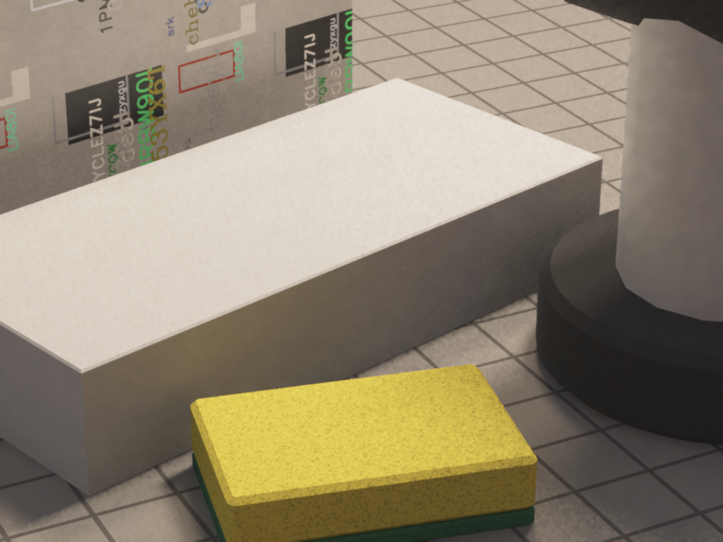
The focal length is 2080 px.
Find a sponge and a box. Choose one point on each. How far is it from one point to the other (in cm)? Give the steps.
Sponge: pixel (363, 460), depth: about 66.0 cm
Box: pixel (267, 267), depth: about 73.3 cm
Gap in the image plane: about 7.0 cm
Depth gap = 73.3 - 66.0 = 7.3 cm
Straight-line distance = sqrt(gap in the image plane^2 + depth gap^2) = sqrt(7.0^2 + 7.3^2) = 10.1 cm
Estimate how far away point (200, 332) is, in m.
0.70
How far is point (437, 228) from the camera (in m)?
0.77
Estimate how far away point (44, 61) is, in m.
0.81
